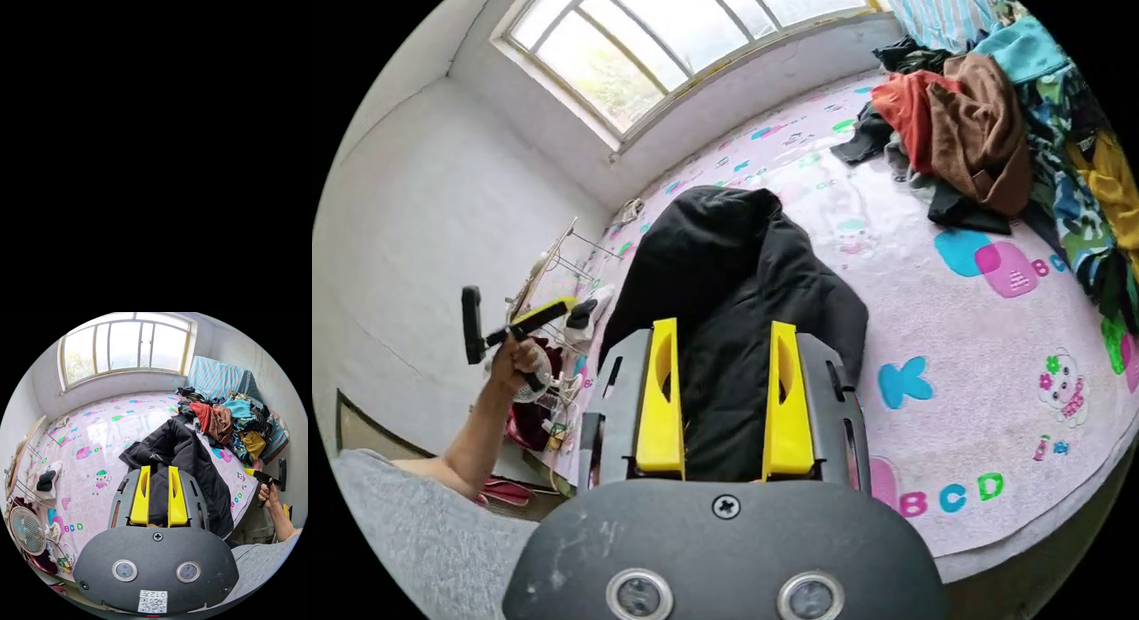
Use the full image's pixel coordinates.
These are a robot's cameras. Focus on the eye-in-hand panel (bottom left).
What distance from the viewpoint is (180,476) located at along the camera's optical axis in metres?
0.102

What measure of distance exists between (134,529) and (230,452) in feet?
2.794

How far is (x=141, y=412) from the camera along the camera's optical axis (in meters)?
0.756

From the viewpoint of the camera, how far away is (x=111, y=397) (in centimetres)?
100.3

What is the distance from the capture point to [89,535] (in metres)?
0.259

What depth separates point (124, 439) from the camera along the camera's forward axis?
0.548 meters

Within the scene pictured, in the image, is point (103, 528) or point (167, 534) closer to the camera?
point (167, 534)

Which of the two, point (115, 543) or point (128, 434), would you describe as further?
point (128, 434)

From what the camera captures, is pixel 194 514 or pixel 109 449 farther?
pixel 109 449

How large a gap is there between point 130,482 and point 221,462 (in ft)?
2.141

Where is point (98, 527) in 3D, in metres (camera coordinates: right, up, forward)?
(-0.238, -0.249, 0.287)

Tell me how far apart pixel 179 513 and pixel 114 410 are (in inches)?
40.72

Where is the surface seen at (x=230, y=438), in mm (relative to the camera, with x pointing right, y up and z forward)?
(658, 266, 602)

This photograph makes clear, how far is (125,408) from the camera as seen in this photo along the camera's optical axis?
2.591ft

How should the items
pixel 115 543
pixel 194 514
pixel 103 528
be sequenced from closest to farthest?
pixel 115 543 < pixel 194 514 < pixel 103 528

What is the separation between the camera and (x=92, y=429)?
23.32 inches

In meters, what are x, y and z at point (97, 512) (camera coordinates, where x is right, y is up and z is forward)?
(-0.253, -0.190, 0.319)

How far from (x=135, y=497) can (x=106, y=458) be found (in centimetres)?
46.7

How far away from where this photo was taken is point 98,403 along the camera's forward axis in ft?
2.956

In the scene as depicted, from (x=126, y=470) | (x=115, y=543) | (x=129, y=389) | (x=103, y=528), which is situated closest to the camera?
(x=115, y=543)

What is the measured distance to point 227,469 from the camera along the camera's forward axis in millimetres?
499

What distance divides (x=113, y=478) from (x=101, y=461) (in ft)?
0.448

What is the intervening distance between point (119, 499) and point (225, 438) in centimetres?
82.4
